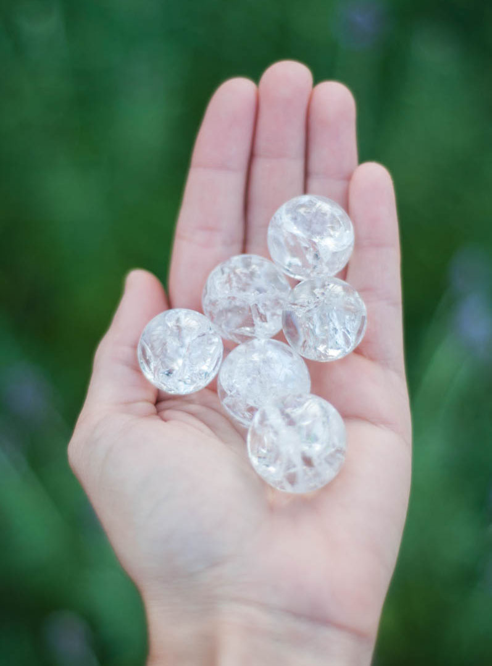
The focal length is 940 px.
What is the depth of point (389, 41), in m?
0.407
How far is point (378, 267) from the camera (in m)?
0.325
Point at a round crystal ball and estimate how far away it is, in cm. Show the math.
Location: (297, 443)
Endpoints: (268, 483), (326, 401)
Apparent size = sqrt((326 - 268)^2 + (483 - 401)^2) = 100 px
Actual size: about 3.0 cm
Depth = focal length * actual size / apparent size = 940 * 3.0 / 100 = 28.2 cm
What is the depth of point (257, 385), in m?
0.305
